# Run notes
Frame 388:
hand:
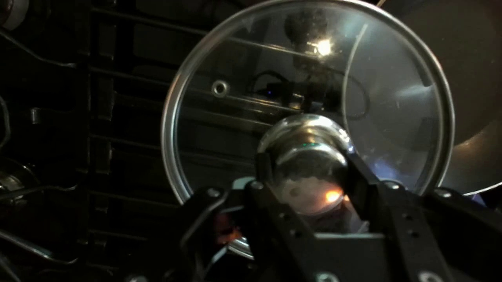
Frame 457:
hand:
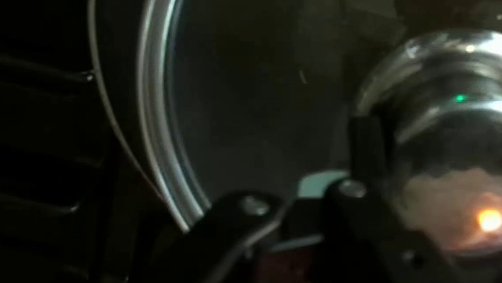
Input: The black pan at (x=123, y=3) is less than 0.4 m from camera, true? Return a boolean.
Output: true
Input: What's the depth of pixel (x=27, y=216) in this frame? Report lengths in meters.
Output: ~0.322 m
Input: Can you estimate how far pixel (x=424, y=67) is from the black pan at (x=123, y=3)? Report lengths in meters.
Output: ~0.091 m
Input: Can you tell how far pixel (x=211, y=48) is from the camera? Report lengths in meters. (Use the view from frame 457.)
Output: ~0.186 m
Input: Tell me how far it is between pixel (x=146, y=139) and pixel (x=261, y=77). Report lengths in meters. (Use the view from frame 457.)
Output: ~0.039 m
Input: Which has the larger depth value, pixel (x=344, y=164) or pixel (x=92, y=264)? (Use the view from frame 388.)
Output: pixel (x=92, y=264)
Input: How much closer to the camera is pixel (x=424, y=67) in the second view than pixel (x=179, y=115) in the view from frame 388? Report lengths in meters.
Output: 0.041 m
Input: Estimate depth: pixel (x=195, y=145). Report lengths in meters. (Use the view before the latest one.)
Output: ~0.209 m
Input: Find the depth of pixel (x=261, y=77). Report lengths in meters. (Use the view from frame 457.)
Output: ~0.187 m
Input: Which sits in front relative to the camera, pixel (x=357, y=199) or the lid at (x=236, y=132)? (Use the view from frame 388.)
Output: pixel (x=357, y=199)
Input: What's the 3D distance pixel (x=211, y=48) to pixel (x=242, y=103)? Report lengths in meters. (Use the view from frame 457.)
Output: ~0.019 m
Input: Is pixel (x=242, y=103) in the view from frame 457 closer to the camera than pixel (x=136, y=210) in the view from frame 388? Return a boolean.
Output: true
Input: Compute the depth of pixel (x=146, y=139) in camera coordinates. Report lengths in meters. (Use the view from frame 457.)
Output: ~0.197 m
